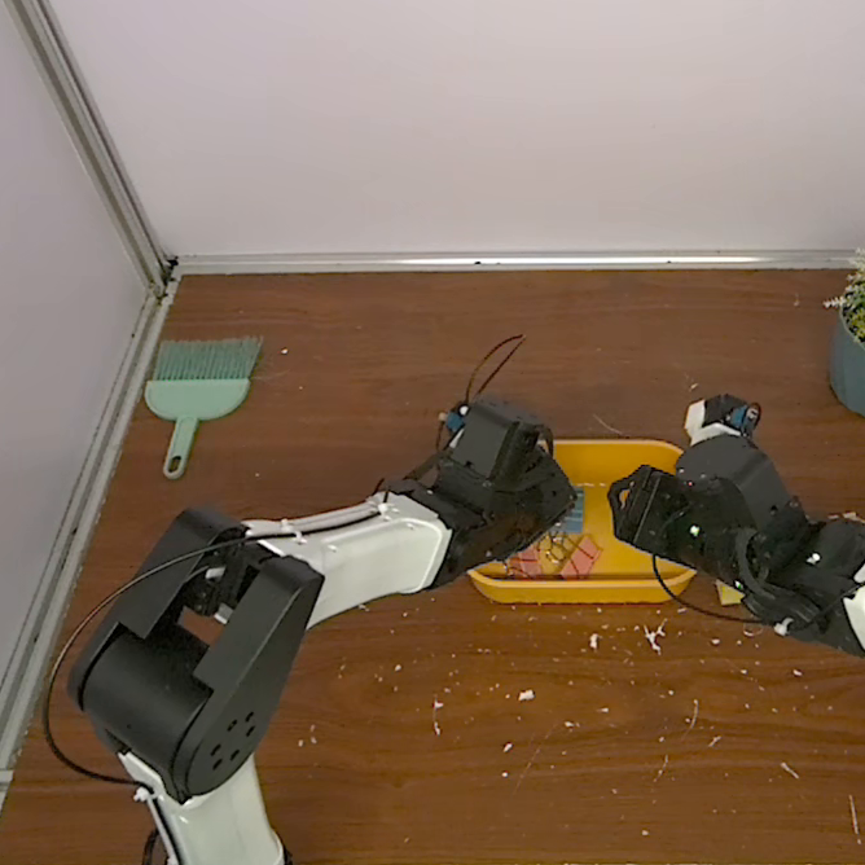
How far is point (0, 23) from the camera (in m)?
0.968
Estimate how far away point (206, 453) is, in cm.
106.5
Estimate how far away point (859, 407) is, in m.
1.057
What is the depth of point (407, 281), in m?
1.254
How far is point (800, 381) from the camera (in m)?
1.123
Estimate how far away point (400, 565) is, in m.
0.642
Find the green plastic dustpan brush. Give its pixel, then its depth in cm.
(194, 380), 112.2 cm
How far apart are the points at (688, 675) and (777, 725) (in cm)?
9.0
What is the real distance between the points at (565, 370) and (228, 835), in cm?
64.5
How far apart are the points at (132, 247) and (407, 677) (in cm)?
68.5
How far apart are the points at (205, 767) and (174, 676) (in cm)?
4.8
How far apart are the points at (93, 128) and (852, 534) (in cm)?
94.2
